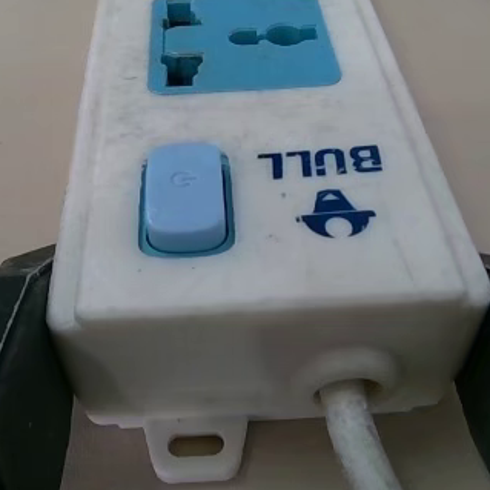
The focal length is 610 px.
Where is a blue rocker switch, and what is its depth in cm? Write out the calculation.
Pixel: (183, 203)
Edges: (143, 198), (225, 198)
Apparent size = 225 − 143 = 82 px
Real size ≈ 1.1 cm
Distance from the camera = focal length × real size / apparent size = 610 × 1.1 / 82 = 8.2 cm
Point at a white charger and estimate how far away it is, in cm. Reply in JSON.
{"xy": [266, 249], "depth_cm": 7.7}
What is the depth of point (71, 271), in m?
0.076
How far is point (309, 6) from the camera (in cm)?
11.7
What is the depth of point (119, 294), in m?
0.073
